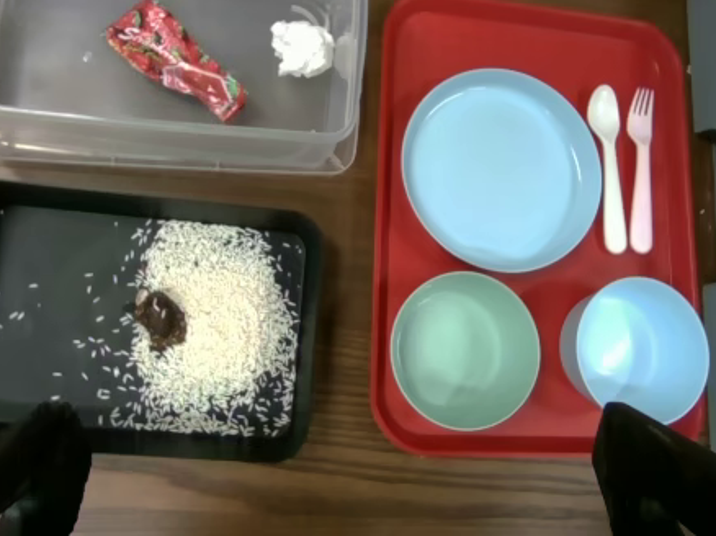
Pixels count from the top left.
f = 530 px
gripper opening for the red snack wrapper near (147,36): 0.05 metres
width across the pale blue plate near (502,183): 0.18 metres
